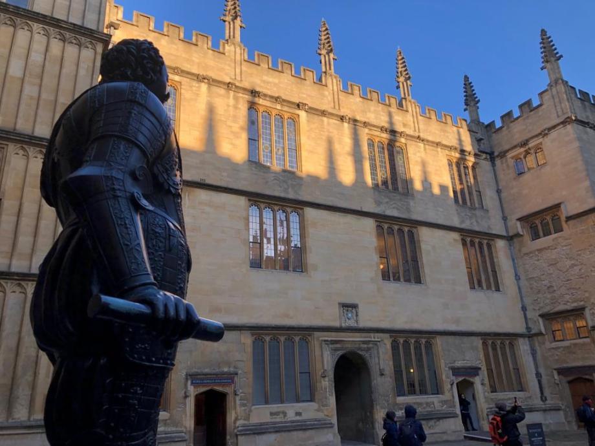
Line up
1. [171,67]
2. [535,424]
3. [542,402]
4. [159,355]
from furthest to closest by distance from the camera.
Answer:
[542,402]
[171,67]
[535,424]
[159,355]

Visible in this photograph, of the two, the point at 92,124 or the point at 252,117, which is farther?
the point at 252,117

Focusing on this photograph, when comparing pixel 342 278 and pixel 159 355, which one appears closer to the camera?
pixel 159 355

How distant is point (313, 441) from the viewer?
1222cm

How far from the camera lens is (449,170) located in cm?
1903

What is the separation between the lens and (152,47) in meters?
2.49

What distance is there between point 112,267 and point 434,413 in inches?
574

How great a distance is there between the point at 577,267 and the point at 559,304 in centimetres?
149

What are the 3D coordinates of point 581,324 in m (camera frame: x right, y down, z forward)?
(9.74, 3.49, 16.31)

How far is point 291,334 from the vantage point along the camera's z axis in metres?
13.1

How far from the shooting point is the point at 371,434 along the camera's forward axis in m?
13.5

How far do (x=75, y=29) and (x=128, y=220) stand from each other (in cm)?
1215

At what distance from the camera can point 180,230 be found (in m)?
2.25

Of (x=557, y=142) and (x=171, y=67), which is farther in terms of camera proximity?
(x=557, y=142)

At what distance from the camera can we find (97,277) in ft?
6.15

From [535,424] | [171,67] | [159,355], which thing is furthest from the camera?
[171,67]

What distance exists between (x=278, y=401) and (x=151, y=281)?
38.1ft

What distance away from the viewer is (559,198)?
701 inches

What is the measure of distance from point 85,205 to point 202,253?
35.7 feet

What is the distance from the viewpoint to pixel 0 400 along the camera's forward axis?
8.52 m

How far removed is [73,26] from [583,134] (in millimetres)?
17647

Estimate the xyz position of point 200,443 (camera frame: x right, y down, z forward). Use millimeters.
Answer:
(-2613, 5912, 12773)

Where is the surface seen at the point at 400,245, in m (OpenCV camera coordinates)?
(3.53, 0.79, 16.30)
